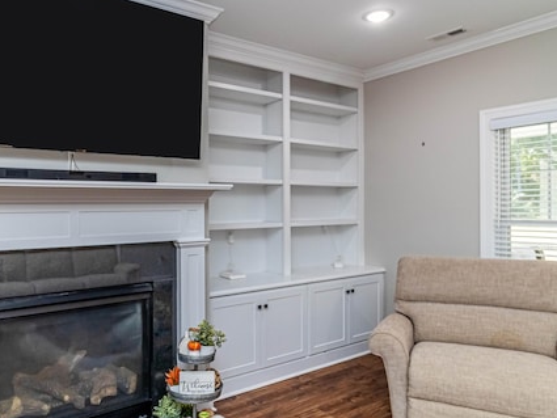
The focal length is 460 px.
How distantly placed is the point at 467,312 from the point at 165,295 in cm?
188

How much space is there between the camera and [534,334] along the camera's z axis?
9.05 feet

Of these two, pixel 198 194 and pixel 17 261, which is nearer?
pixel 17 261

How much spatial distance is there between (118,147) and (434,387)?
7.03 ft

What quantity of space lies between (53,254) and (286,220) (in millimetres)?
1968

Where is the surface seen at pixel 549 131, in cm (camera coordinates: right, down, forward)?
(187, -53, 332)

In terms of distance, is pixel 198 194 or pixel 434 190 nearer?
pixel 198 194

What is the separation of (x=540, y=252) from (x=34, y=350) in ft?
11.0

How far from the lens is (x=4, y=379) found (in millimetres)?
2219

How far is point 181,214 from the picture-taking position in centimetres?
280

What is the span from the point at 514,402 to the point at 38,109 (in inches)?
109

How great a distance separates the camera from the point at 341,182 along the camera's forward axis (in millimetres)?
4326

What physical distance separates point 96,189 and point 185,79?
35.3 inches

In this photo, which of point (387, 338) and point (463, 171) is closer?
point (387, 338)

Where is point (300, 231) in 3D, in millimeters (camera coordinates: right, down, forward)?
(201, 211, 4303)

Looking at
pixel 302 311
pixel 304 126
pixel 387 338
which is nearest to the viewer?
pixel 387 338

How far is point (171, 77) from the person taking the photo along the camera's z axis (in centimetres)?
270

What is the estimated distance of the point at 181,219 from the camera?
280cm

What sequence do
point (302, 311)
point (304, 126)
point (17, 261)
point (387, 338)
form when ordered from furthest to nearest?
point (304, 126) > point (302, 311) > point (387, 338) > point (17, 261)

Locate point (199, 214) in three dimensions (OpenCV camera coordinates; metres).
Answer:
(-0.50, 0.03, 2.88)

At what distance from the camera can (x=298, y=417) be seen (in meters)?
2.88

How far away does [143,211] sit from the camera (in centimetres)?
263

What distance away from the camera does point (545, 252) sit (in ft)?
11.0
